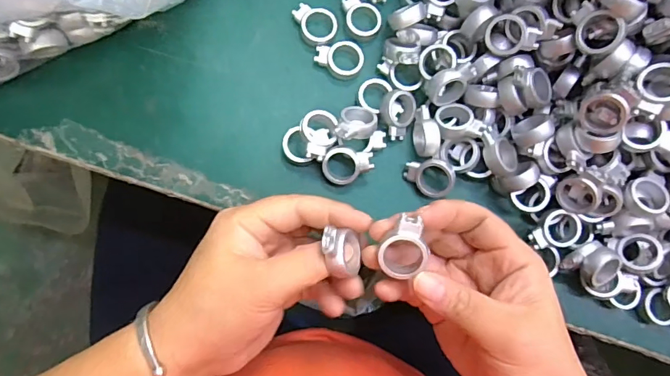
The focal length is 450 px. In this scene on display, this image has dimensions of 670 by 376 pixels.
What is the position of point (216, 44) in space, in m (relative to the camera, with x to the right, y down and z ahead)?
(-0.084, -0.102, 0.317)

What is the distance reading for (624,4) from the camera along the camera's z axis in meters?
0.26

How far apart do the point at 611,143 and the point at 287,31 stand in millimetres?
228

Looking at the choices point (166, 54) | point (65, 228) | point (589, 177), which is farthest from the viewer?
point (65, 228)

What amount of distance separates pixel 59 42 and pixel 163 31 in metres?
0.06

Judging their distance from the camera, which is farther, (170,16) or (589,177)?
(170,16)

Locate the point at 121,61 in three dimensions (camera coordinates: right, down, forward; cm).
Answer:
(-14.7, -8.7, 30.8)

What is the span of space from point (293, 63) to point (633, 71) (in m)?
0.22

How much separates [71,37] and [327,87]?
0.556 feet

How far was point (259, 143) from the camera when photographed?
0.31 meters

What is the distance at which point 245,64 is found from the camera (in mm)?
319

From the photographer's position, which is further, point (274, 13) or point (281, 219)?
point (274, 13)

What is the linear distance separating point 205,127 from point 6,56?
12.4 cm

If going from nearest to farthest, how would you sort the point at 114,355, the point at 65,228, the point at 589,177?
the point at 114,355 < the point at 589,177 < the point at 65,228

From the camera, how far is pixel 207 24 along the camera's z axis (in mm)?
318

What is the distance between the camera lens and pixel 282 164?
30.9cm

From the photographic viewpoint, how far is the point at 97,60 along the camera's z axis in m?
0.31

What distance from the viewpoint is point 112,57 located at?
30.7 cm

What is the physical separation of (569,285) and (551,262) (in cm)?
2.6

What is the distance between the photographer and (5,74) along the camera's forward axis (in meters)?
0.28

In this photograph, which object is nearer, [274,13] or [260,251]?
[260,251]

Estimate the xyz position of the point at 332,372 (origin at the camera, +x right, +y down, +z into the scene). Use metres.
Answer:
(-0.001, 0.127, 0.307)

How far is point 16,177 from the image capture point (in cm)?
85.0
